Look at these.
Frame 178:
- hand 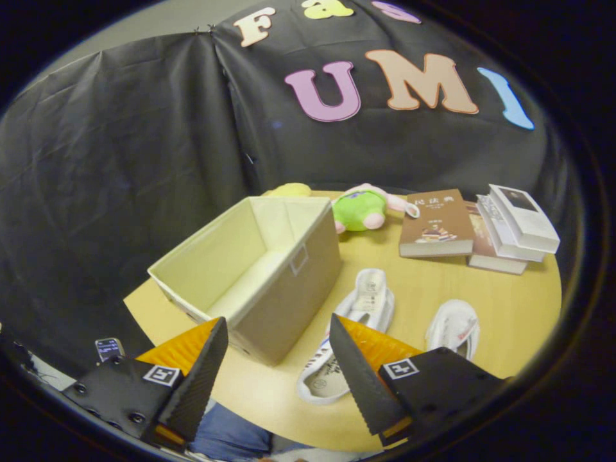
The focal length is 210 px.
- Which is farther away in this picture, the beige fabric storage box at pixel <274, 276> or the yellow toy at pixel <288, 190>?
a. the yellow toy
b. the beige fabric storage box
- a. the yellow toy
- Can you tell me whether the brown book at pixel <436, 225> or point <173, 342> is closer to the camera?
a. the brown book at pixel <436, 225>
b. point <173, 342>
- b. point <173, 342>
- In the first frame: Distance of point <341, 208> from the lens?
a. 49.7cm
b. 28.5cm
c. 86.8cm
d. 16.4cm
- a. 49.7cm
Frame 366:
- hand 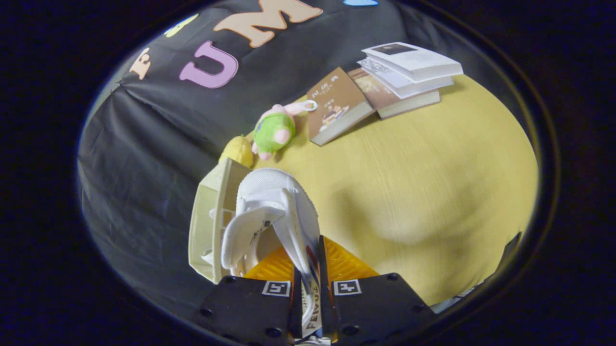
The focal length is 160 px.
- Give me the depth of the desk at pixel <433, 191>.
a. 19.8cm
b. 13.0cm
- a. 19.8cm
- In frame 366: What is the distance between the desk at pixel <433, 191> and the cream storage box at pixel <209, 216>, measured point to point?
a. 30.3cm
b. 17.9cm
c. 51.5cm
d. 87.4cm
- c. 51.5cm
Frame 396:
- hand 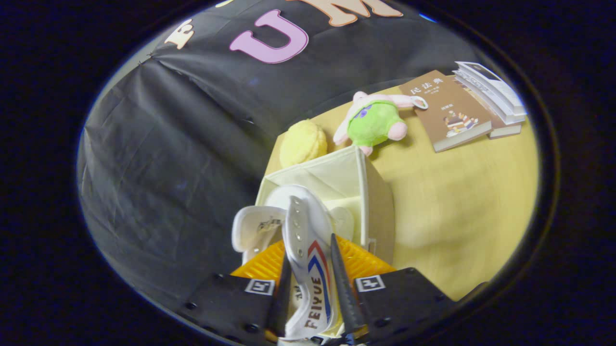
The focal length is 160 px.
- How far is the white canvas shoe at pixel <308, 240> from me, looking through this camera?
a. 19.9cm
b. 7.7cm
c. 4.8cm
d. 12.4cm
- d. 12.4cm
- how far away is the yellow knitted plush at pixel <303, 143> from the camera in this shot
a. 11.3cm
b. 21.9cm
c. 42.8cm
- c. 42.8cm
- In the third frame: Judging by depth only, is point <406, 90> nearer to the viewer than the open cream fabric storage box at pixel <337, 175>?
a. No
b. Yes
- a. No
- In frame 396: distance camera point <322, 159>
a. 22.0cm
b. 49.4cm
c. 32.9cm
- a. 22.0cm
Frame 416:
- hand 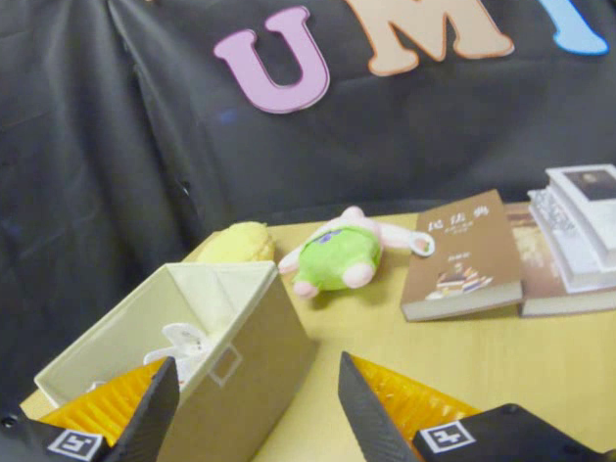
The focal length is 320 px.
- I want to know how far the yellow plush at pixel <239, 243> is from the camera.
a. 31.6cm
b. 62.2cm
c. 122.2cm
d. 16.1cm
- b. 62.2cm
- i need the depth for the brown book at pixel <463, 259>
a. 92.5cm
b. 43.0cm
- b. 43.0cm
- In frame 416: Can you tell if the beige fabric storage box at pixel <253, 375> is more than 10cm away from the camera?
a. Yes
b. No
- a. Yes
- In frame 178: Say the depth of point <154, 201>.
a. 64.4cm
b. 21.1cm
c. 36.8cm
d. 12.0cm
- a. 64.4cm
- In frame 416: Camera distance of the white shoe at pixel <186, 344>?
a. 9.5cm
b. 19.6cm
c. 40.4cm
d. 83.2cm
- c. 40.4cm
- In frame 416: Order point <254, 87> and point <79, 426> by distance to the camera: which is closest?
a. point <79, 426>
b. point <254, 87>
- a. point <79, 426>
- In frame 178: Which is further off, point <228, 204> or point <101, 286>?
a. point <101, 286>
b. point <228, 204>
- b. point <228, 204>
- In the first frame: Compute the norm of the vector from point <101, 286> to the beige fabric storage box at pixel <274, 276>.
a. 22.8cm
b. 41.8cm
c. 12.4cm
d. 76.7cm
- d. 76.7cm
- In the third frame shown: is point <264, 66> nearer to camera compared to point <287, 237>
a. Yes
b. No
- b. No
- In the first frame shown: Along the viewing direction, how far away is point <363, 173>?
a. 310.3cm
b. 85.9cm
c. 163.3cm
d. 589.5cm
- b. 85.9cm
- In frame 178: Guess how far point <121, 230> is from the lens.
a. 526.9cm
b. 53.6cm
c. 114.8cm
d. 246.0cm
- b. 53.6cm
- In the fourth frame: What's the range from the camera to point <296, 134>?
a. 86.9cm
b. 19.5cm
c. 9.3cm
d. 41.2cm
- a. 86.9cm
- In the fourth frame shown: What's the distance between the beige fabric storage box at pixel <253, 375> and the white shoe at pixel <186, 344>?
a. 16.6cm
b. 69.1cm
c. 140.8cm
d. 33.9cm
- a. 16.6cm
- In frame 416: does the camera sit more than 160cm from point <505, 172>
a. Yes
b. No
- b. No
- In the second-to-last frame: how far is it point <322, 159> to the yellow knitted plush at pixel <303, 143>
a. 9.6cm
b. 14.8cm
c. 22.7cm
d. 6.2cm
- c. 22.7cm
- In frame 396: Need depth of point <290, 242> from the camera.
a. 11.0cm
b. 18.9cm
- a. 11.0cm
